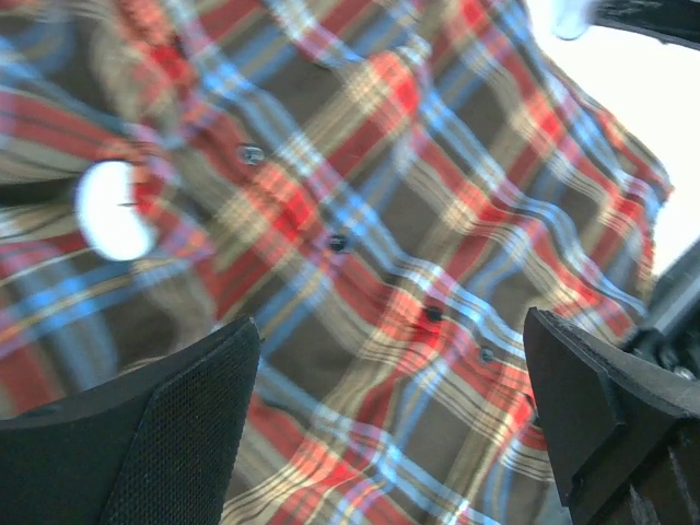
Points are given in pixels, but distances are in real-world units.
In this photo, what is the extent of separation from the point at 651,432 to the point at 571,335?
0.043m

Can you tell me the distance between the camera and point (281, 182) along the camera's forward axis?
0.298 meters

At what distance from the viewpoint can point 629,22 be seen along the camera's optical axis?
0.277 meters

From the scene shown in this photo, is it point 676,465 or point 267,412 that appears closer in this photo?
point 676,465

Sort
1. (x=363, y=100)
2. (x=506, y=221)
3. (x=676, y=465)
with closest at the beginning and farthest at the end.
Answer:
(x=676, y=465), (x=363, y=100), (x=506, y=221)

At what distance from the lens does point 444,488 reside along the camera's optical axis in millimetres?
315

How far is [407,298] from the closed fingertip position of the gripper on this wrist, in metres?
0.171

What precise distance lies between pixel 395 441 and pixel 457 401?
5.9 cm

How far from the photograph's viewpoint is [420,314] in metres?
0.320

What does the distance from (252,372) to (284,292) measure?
0.484ft

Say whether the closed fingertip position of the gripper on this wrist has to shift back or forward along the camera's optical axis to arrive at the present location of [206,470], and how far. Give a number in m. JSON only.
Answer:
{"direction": "back", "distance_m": 0.041}

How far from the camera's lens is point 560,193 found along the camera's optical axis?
39.6 centimetres

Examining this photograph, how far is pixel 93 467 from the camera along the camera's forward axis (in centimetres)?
6.9

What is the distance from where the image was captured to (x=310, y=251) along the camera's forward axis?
0.303 meters

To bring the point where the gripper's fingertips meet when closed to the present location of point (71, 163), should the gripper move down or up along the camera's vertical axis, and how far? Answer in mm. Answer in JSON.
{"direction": "up", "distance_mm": 59}

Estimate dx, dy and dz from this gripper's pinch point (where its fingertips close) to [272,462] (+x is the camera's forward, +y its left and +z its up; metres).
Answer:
(0.107, 0.055, -0.087)

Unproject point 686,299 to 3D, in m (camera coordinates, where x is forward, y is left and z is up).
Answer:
(0.457, -0.350, -0.038)

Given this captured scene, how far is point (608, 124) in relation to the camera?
437mm

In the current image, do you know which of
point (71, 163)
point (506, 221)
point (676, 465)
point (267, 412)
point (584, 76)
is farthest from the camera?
point (584, 76)

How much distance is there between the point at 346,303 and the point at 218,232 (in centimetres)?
9.0

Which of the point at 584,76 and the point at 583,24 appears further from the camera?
the point at 584,76

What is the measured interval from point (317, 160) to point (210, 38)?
9.5 cm

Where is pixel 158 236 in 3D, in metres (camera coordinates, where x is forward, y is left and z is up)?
(0.216, 0.083, 0.011)

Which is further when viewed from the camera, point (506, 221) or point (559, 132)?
point (559, 132)

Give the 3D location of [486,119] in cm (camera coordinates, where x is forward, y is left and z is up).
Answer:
(37.6, -11.1, 11.6)

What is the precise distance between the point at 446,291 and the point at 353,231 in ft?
0.263

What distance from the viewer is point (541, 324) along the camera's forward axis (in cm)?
12.9
